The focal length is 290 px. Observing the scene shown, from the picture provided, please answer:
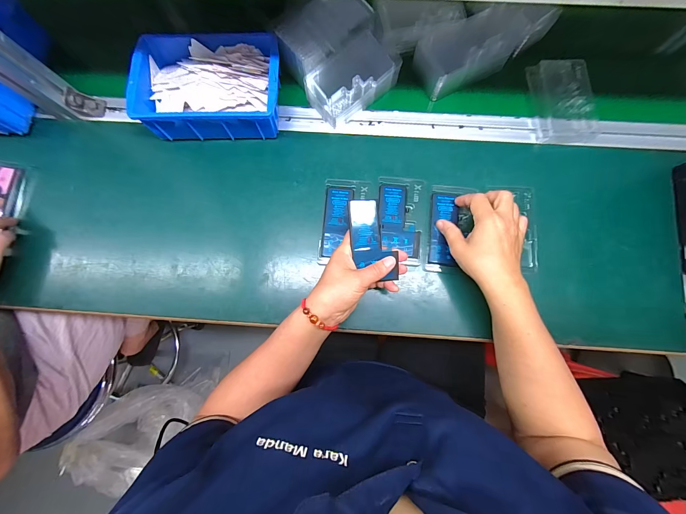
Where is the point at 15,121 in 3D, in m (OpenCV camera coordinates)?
(-0.494, -0.205, 0.444)

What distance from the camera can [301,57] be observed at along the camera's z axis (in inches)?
16.18

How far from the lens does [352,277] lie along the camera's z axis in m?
0.334

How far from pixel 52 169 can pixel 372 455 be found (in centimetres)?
60.4

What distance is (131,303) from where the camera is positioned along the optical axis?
1.381 ft

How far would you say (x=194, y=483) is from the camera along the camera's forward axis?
0.662 ft

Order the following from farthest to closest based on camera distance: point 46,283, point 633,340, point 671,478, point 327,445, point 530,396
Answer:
point 671,478, point 46,283, point 633,340, point 530,396, point 327,445

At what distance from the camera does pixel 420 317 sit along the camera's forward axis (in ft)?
1.360

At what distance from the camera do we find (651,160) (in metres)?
0.433

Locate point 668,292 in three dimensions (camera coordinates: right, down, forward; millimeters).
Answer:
(463, 50, 418)

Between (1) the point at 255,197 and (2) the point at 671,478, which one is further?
(2) the point at 671,478

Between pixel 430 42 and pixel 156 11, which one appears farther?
pixel 156 11

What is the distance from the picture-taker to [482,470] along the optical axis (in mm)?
230

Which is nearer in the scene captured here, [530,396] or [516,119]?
[530,396]

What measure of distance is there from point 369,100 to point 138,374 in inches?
49.88

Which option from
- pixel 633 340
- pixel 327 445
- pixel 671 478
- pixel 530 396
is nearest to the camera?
pixel 327 445

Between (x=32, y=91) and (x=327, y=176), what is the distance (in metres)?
0.421

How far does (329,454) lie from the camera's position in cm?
23.1

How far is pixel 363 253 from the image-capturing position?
0.368 m

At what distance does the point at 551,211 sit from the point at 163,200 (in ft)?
1.922

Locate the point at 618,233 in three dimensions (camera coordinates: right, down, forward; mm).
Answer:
(399, -34, 426)

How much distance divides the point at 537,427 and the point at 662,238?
33.7 cm

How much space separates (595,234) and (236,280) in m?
0.528
